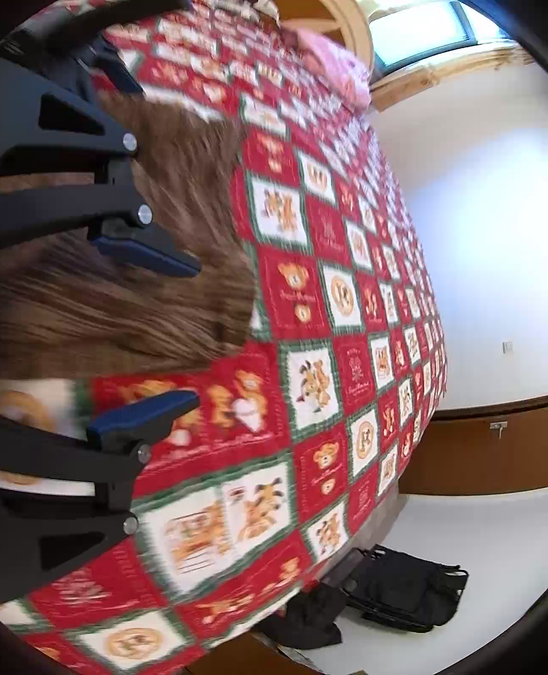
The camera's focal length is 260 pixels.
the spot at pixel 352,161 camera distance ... 21.3 inches
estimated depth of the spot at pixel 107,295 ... 4.8 inches
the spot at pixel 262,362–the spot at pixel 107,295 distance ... 5.2 inches
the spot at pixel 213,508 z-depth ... 5.9 inches
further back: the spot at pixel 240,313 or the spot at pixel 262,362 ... the spot at pixel 262,362
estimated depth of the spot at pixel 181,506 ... 5.4 inches
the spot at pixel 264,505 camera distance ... 7.2 inches
